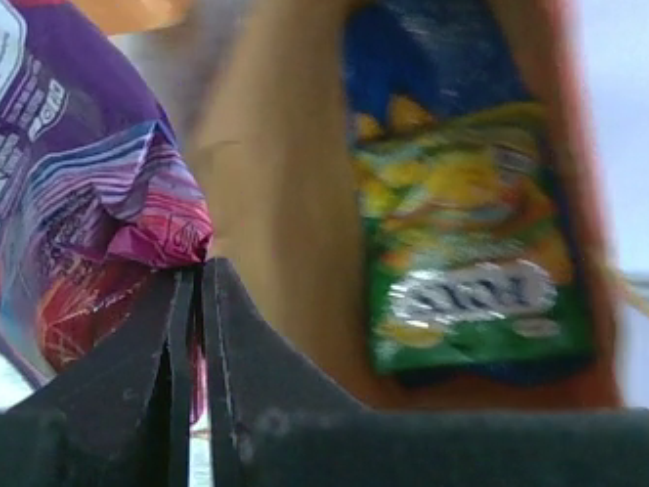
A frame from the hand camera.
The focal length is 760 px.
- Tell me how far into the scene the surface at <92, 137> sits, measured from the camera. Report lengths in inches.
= 5.0
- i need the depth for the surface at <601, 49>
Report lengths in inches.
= 26.7
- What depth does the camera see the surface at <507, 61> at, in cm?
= 54.4
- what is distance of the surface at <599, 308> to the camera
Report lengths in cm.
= 52.8
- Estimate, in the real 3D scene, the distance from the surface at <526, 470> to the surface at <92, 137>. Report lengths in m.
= 0.108
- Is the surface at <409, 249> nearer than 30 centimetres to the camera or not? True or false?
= False.
